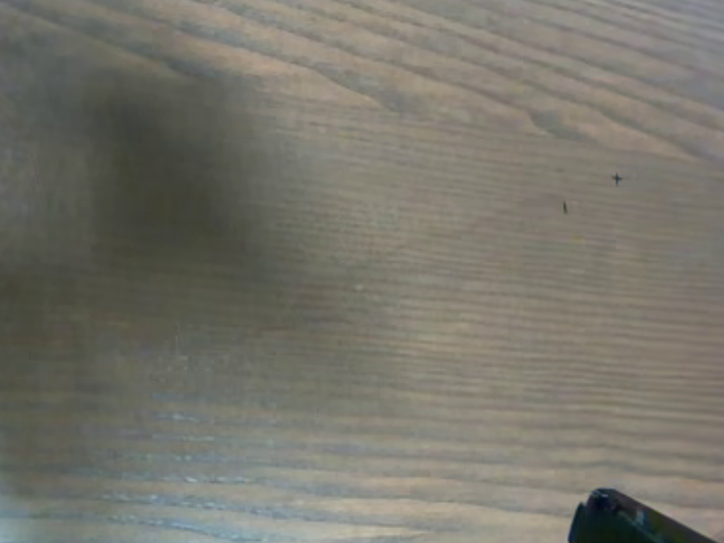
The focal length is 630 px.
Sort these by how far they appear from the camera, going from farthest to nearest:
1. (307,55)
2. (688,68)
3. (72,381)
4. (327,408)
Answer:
1. (688,68)
2. (307,55)
3. (327,408)
4. (72,381)

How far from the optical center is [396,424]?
25.3cm

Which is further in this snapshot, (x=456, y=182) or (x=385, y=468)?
(x=456, y=182)

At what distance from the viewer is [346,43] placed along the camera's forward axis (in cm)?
28.9

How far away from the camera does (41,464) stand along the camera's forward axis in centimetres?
19.9

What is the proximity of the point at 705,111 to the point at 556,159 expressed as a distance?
0.360ft

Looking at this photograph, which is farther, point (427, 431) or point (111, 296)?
point (427, 431)

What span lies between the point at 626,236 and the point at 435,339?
4.76 inches

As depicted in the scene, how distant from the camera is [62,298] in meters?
0.214

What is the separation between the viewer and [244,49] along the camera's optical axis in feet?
0.880

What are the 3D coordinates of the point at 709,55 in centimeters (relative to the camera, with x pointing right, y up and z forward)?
(19.2, 12.0, 38.3)

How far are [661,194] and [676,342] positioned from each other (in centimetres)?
7.6

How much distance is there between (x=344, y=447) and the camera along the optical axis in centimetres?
24.2

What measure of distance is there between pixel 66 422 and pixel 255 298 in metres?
0.083

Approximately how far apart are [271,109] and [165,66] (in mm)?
47

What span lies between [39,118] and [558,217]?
233 mm

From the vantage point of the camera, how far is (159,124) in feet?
0.804

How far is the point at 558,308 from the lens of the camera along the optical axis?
0.299 meters

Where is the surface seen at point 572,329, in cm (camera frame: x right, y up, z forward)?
(9.5, -2.7, 29.9)

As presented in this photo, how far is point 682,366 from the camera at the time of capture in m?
0.319

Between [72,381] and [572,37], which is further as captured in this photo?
[572,37]

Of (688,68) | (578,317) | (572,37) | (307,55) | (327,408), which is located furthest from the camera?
(688,68)

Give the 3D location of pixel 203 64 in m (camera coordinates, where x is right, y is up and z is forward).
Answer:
(-0.066, 0.086, 0.259)
